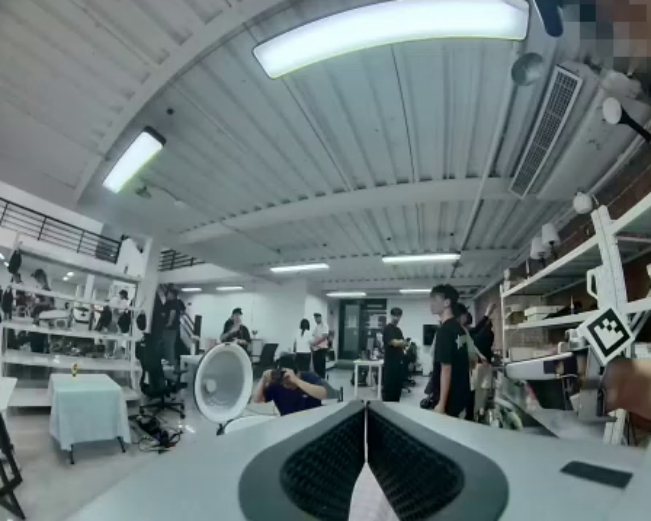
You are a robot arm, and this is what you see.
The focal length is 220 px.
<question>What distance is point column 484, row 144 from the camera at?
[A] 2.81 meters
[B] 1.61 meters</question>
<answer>[B]</answer>
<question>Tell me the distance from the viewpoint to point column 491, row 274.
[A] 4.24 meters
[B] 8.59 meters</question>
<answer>[A]</answer>
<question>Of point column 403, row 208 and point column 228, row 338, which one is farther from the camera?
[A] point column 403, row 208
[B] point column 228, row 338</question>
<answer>[B]</answer>
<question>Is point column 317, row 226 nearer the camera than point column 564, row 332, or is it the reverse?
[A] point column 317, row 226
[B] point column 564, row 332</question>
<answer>[B]</answer>
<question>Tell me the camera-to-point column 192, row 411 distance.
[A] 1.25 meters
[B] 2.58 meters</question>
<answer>[B]</answer>
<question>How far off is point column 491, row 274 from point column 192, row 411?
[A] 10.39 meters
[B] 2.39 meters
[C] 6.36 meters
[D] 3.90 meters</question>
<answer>[C]</answer>
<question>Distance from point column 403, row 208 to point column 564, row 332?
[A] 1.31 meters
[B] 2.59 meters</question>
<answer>[B]</answer>
